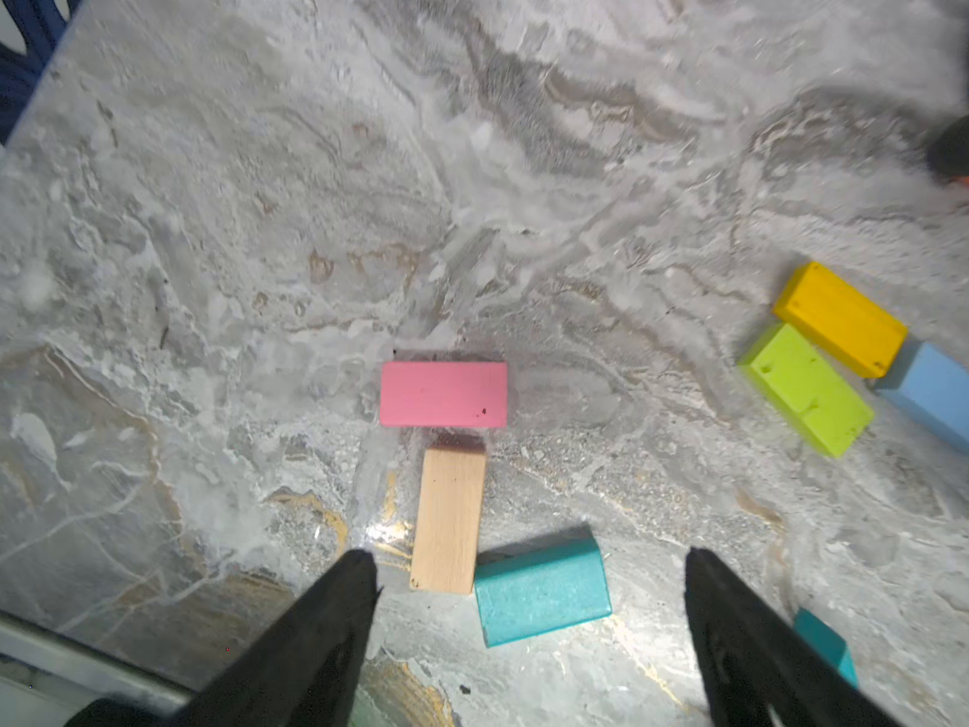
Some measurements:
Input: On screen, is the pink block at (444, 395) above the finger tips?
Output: Yes.
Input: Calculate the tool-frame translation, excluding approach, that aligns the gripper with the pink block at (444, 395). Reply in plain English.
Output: The alignment correction needed for the pink block at (444, 395) in gripper coordinates is 42 millimetres left and 23 millimetres down.
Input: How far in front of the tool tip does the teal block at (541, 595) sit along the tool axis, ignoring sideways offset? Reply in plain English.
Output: Close to 60 millimetres.
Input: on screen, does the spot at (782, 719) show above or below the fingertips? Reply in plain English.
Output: In the image, the spot at (782, 719) is below the fingertips.
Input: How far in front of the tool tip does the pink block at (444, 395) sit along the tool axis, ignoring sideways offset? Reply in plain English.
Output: Close to 104 millimetres.
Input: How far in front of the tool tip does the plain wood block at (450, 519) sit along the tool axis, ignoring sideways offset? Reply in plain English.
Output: Close to 75 millimetres.
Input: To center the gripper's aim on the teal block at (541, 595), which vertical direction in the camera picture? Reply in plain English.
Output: Down, in its own frame.
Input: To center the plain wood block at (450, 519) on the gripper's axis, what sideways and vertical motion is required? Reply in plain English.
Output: Move the gripper 38 millimetres left and 69 millimetres down.
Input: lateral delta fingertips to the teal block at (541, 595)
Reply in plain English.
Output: Just about 5 millimetres right.
